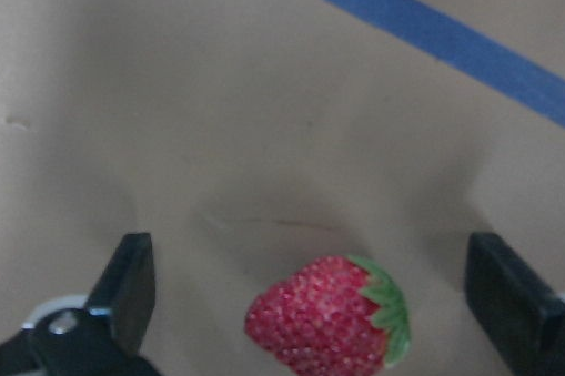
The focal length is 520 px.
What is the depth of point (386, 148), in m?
0.132
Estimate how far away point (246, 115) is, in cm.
13.4
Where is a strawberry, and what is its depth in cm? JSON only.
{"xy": [333, 322], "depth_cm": 12.5}
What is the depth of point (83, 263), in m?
0.153
